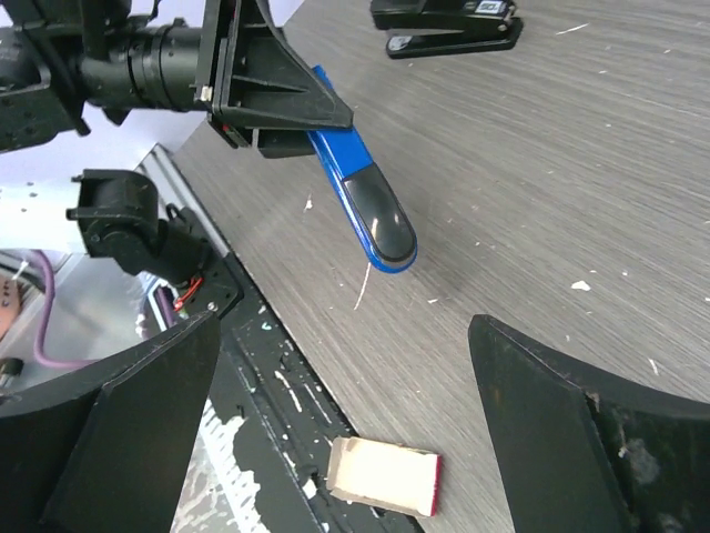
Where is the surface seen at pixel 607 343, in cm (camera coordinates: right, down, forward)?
(16.3, 4.5, 27.3)

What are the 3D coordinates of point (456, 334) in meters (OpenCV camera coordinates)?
(0.081, 0.047, 0.328)

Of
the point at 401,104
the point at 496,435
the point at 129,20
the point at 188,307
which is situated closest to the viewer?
the point at 496,435

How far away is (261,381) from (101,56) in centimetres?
28.9

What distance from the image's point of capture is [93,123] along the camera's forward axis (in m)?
0.654

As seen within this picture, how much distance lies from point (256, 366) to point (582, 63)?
1.292 ft

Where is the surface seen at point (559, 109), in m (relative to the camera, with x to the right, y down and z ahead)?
(0.173, -0.133, 0.355)

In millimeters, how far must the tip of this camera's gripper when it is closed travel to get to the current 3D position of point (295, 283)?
290

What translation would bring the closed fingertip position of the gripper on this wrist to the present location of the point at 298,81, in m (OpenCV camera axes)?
(-0.030, -0.139, 0.129)

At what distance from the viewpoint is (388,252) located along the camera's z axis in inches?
10.58

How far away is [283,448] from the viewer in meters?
0.367

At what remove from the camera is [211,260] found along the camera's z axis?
508 mm

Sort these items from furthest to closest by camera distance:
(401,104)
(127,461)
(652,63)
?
(401,104) → (652,63) → (127,461)

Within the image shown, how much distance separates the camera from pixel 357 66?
52.3 centimetres

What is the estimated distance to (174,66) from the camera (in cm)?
29.2

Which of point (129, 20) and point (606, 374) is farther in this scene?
point (129, 20)

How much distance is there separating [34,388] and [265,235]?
40.9 centimetres

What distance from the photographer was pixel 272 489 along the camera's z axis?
355 millimetres

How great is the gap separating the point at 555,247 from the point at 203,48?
27.4 centimetres

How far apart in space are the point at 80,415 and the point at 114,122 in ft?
1.162

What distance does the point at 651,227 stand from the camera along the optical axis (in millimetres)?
286

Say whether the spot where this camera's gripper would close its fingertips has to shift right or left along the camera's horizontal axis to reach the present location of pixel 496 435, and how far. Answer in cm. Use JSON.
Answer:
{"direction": "right", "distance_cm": 4.4}

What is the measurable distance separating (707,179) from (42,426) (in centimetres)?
36.0

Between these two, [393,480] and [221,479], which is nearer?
[393,480]

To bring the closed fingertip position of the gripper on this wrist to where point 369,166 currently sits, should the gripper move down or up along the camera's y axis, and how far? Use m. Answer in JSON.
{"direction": "up", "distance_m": 0.085}

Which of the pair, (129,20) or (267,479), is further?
(267,479)

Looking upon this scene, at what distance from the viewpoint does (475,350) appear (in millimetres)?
143
